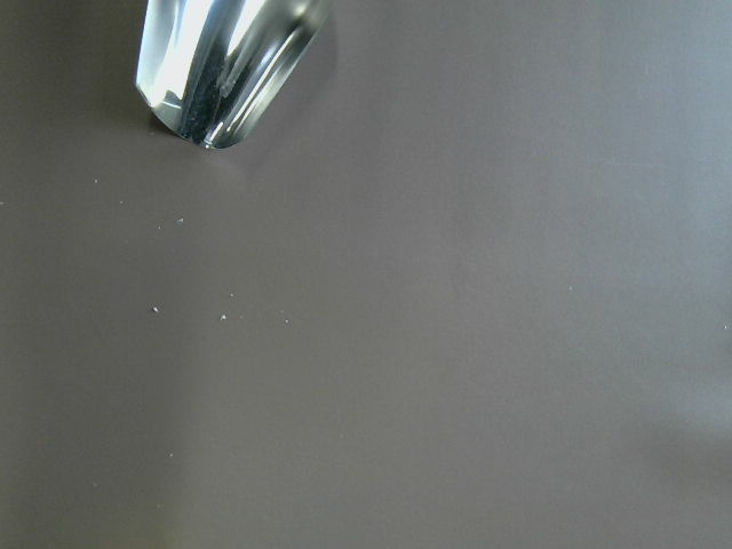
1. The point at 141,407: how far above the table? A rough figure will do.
approx. 0.00 metres
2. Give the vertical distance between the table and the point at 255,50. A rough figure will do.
approx. 0.02 metres
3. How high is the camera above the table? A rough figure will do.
approx. 0.33 metres
